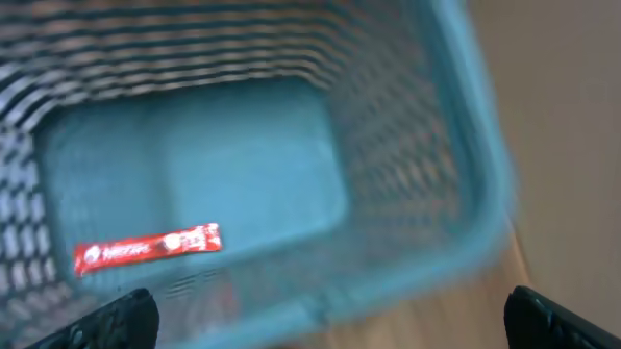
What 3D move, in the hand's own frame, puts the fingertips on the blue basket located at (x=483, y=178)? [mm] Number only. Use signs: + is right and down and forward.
121, 40, 175

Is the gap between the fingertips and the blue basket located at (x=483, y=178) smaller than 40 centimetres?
yes

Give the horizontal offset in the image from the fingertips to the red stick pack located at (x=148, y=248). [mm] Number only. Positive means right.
-217

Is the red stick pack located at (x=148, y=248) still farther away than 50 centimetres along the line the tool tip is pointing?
no

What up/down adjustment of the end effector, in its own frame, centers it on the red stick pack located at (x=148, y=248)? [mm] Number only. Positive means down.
165

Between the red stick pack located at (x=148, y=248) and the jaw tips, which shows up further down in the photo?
the jaw tips

